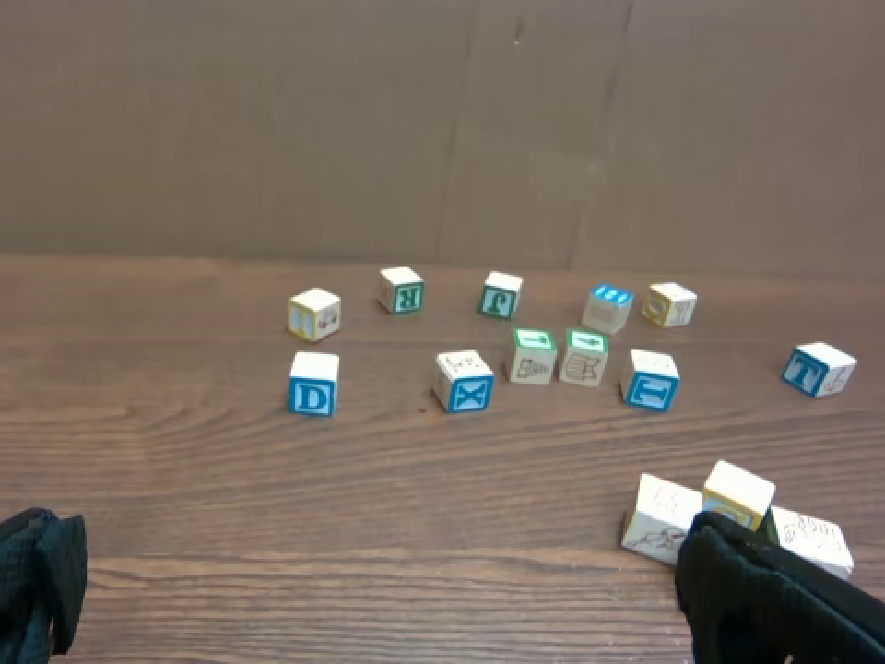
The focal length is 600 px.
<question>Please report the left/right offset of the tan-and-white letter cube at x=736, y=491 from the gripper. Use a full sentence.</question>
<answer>The sideways correction needed to align the end effector with the tan-and-white letter cube at x=736, y=491 is 7.9 in to the right.</answer>
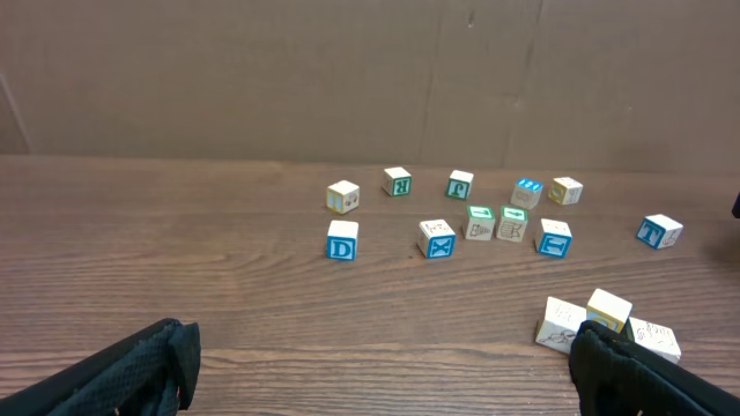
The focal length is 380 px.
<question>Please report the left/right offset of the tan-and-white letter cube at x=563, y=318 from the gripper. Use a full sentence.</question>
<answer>The sideways correction needed to align the end effector with the tan-and-white letter cube at x=563, y=318 is 6.1 in to the right.</answer>
